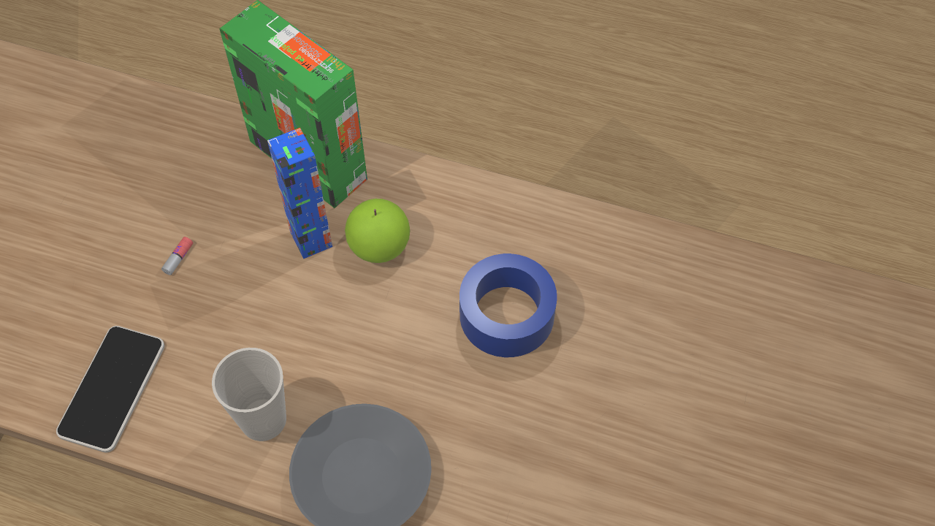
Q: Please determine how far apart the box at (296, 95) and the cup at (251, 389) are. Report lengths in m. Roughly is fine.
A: About 0.3 m.
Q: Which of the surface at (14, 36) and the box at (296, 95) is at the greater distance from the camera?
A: The surface at (14, 36).
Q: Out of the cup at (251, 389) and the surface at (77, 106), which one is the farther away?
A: The surface at (77, 106).
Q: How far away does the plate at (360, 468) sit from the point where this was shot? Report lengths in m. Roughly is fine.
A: Somewhere near 1.3 m.
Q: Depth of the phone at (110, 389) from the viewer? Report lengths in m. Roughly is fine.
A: It's about 1.3 m away.
